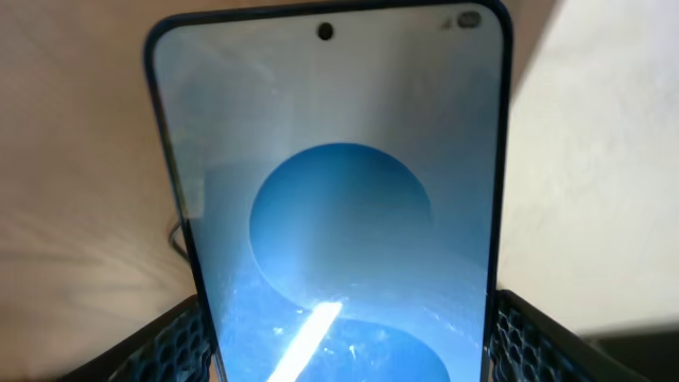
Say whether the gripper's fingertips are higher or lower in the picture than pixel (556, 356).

Higher.

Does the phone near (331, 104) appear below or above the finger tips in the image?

Above.

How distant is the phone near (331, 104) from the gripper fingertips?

Roughly 5.6cm.

